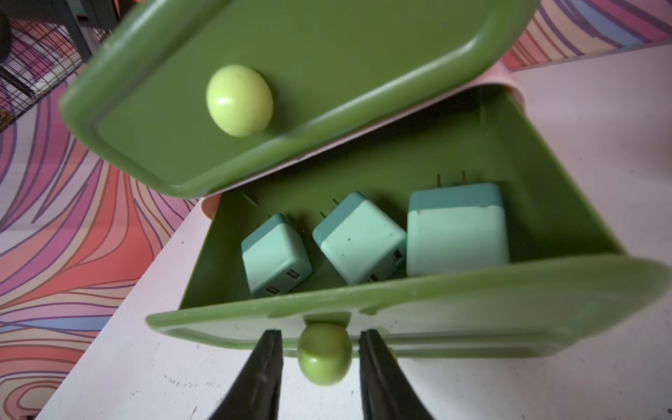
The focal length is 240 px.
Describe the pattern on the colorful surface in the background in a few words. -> Wavy, multicolored swirling stripes
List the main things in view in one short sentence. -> A small green drawer unit with round knobs, three two-tone teal plug adapters, dark gripper fingers, a pale tabletop and a colorful patterned backdrop are in view.
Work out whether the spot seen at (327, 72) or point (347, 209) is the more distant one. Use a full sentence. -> Checking the spot seen at (327, 72) against point (347, 209), the farther from the camera turns out to be point (347, 209).
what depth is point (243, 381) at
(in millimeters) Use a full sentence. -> In this image, the depth of point (243, 381) is roughly 70 millimetres.
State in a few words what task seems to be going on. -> Opening or closing a drawer
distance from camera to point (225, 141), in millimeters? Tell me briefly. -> The camera depth at point (225, 141) is 113 millimetres.
